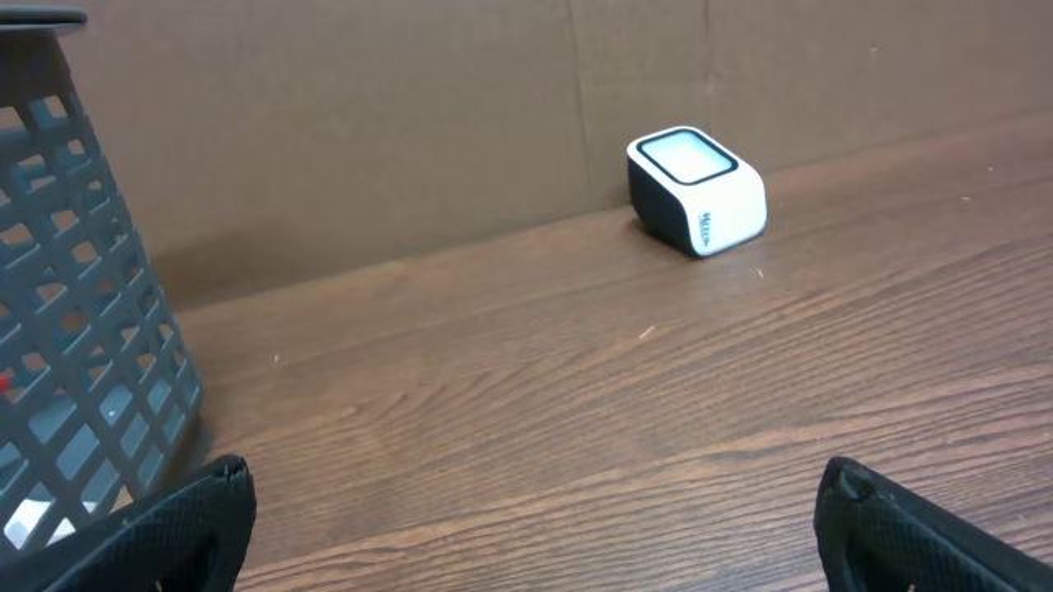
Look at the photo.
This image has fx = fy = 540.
Let's figure out how wide the scanner is. (in cm) Format: JSON
Answer:
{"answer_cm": 11.4}
